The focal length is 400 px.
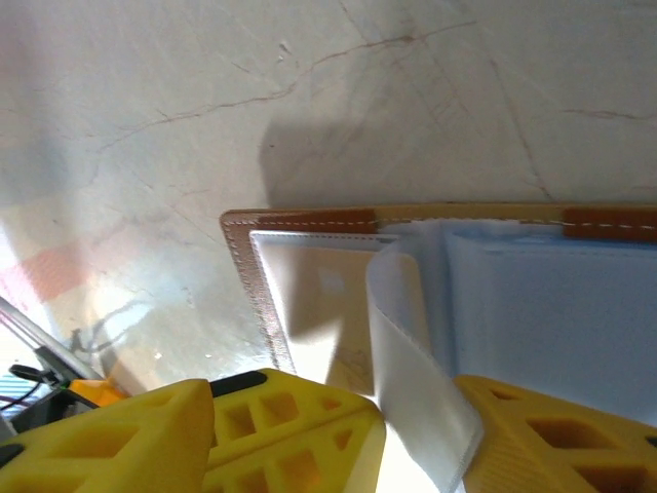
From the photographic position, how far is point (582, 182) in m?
0.078

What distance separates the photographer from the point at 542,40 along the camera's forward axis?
72 mm

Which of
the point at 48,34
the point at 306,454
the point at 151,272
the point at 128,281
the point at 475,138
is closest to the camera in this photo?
the point at 475,138

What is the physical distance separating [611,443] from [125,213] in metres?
0.204

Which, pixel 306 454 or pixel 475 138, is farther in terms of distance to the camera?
pixel 306 454

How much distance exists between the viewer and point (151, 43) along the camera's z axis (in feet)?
0.439

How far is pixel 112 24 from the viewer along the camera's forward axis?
14.1 centimetres

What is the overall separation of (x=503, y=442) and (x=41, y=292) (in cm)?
42.8

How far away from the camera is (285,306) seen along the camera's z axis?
150mm

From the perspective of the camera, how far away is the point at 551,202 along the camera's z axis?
83mm

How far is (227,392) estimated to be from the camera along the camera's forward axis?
0.123 m

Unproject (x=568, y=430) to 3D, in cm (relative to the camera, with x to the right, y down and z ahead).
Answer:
(4.3, 3.3, 7.1)

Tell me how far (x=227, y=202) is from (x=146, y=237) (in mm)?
74

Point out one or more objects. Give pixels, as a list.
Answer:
- clear sleeve page [421, 370]

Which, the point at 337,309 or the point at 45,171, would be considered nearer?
the point at 337,309

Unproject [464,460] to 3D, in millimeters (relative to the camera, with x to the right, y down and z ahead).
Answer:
(29, 44, 83)

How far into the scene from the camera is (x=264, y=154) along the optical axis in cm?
12.6

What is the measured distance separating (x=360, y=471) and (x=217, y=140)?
0.110 meters
